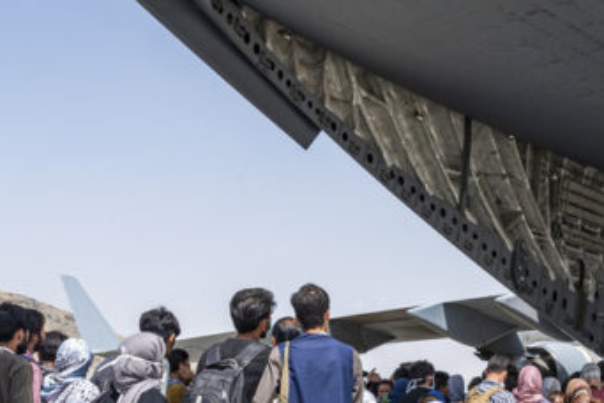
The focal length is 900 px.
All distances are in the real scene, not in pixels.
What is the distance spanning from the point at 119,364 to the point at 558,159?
993 cm

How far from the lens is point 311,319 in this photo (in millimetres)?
4902

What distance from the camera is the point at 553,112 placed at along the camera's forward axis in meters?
11.6

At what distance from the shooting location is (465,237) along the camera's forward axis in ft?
36.8

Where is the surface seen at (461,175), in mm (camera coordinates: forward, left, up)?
(11839, -2106, 345)

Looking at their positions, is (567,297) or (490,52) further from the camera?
(567,297)

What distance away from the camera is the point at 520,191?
1237 centimetres

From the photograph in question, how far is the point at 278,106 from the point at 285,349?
5.67m

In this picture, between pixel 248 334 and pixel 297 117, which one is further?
pixel 297 117

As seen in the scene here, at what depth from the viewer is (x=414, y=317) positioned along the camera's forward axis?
60.5 ft

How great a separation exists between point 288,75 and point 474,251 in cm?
323

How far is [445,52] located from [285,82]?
190cm

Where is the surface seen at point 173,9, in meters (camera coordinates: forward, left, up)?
(9.67, 1.26, 1.92)

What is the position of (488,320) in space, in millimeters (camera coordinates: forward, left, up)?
(17699, -3716, -2378)

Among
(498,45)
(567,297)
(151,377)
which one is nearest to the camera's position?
(151,377)

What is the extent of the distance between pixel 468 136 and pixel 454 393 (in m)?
5.85

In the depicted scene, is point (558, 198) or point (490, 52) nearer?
point (490, 52)

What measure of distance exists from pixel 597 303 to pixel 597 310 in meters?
0.11

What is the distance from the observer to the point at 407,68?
35.7ft

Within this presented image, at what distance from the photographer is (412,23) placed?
32.5ft

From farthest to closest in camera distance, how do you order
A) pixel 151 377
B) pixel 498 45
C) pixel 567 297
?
pixel 567 297 → pixel 498 45 → pixel 151 377

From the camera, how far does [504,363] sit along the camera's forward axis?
6.58 m

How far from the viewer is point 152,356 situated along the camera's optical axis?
481 cm
